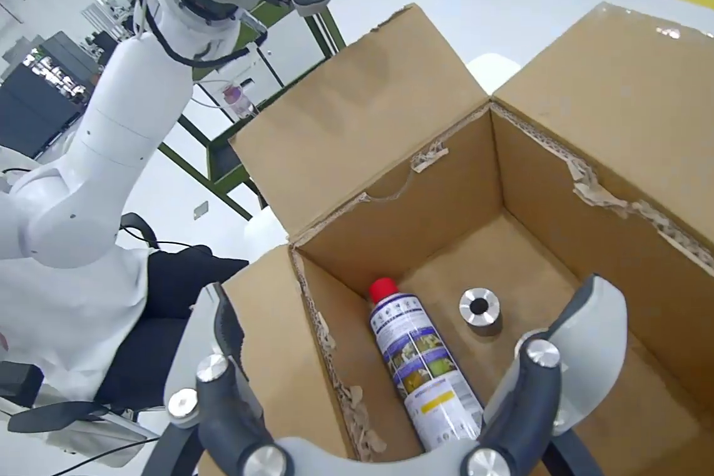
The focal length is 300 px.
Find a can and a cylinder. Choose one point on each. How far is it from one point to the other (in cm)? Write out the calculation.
Can: pixel (418, 367), depth ≈ 27.3 cm
Cylinder: pixel (479, 312), depth ≈ 30.3 cm
Difference in the image plane ≈ 7.9 cm
Depth difference = 30.3 − 27.3 = 3.0 cm
Total distance = √(difference in the image plane² + depth difference²) = √(7.9² + 3.0²) = 8.5 cm
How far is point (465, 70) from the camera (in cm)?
26.0
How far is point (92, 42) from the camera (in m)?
3.389
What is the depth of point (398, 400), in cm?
27.6
